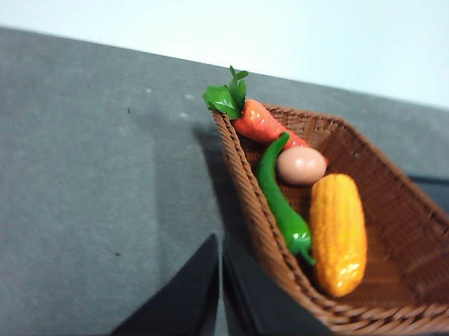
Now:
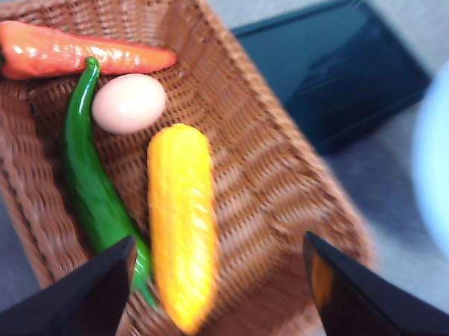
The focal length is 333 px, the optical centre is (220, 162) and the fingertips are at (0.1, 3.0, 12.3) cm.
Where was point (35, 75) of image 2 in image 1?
[253, 130]
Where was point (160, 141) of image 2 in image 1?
[326, 178]
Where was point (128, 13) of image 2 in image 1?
[303, 129]
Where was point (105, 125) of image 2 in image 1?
[283, 173]
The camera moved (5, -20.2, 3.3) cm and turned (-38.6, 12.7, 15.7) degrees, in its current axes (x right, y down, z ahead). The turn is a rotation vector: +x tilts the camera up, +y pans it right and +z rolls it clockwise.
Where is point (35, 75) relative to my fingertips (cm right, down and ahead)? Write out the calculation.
In image 1: (253, 130)
Lens distortion: small
Corrected for the turn = (253, 130) rotated by (38.6, -12.7, -15.7) degrees = (120, -159)
Parallax in y = -159 − 75 = -234 px
Pixels from centre = -159 − 162 = -321 px
Depth = (focal length × move down − pixels from centre × move ahead) / parallax = (333 × (-20.2) − (-321) × 3.3) / (-234) = (-6726.6 − (-1059.3)) / (-234) = -5667.3 / (-234) = 24.2 cm
Right of the camera = (x − centre x) × depth / focal length = (35 − 220) × 24.2 / 333 = -13.4 cm
Down from the camera = (y − centre y) × depth / focal length = (75 − 162) × 24.2 / 333 = -6.3 cm
From the fingertips = (right, down, depth) − fingertips = (-13.4, -6.3, 24.2) − (0.1, 3.0, 12.3) = (-13.5, -9.3, 11.9) cm
Between the fingers? no
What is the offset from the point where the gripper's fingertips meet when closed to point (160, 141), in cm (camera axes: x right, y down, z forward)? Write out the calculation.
In image 1: (326, 178)
Lens distortion: small
Corrected for the turn = (326, 178) rotated by (38.6, -12.7, -15.7) degrees = (228, -99)
Parallax in y = -99 − 141 = -240 px
Pixels from centre = -99 − 162 = -261 px
Depth = (focal length × move down − pixels from centre × move ahead) / parallax = (333 × (-20.2) − (-261) × 3.3) / (-240) = (-6726.6 − (-861.3)) / (-240) = -5865.3 / (-240) = 24.4 cm
Right of the camera = (x − centre x) × depth / focal length = (160 − 220) × 24.4 / 333 = -4.4 cm
Down from the camera = (y − centre y) × depth / focal length = (141 − 162) × 24.4 / 333 = -1.5 cm
From the fingertips = (right, down, depth) − fingertips = (-4.4, -1.5, 24.4) − (0.1, 3.0, 12.3) = (-4.5, -4.5, 12.1) cm
Between the fingers? no
